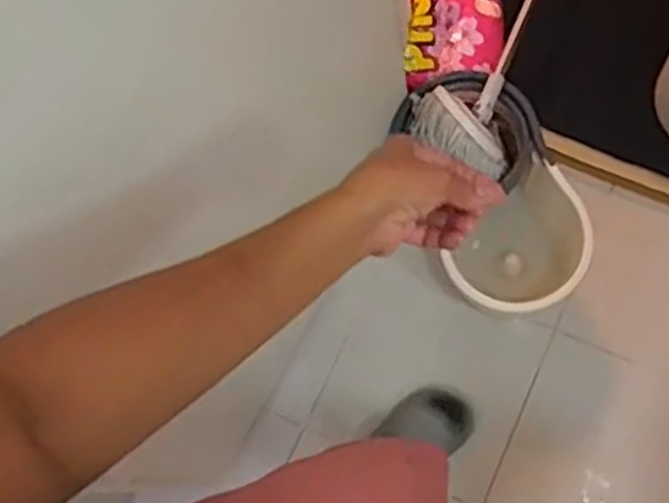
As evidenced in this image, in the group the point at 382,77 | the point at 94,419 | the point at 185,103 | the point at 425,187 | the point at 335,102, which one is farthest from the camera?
the point at 382,77

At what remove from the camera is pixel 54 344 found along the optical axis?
368 millimetres

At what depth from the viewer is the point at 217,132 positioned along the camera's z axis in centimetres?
81.2

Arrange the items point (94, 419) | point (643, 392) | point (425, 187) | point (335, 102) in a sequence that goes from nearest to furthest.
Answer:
point (94, 419) → point (425, 187) → point (335, 102) → point (643, 392)

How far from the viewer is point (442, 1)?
1.25 m

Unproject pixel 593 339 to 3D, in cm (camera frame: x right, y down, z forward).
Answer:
(41.0, 13.9, 123.8)

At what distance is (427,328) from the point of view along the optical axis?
51.20 inches

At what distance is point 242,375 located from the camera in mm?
1247

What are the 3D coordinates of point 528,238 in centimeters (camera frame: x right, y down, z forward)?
(30.9, -2.1, 125.2)

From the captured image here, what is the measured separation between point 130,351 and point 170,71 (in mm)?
365

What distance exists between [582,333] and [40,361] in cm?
102.2

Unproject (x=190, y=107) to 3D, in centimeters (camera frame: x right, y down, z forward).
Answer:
(-12.9, -13.0, 74.2)

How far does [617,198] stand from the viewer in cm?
124.6

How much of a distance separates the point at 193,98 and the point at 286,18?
0.16 meters

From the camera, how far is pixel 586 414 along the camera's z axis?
1230 mm

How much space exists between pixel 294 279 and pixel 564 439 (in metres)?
0.91

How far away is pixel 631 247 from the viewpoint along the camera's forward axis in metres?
1.24

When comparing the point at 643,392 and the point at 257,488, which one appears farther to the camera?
the point at 643,392

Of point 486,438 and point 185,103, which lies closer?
point 185,103

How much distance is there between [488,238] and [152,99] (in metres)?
0.72

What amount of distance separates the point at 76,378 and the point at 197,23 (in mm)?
412

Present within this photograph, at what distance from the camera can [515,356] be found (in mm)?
1259
